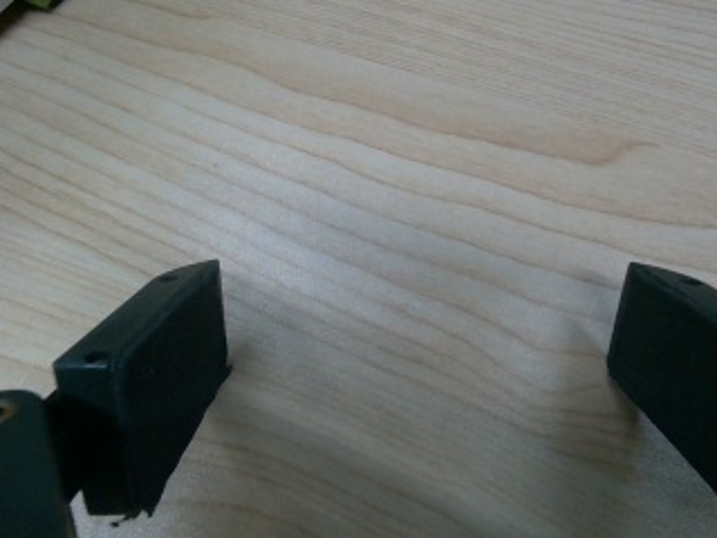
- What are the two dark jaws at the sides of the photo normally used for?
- They are used to grip and hold objects.
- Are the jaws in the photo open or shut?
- The jaws are open, with a wide gap between them.
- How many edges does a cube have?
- 12 edges
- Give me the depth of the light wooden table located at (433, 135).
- 12.9 cm.
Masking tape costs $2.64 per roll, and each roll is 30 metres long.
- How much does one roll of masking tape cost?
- $2.64 per roll
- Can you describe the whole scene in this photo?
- A pale surface with wavy wood grain fills most of the view. Two dark gripper jaws reach in from the lower left and the right, with nothing between them. A small bit of something green shows in the top left corner.
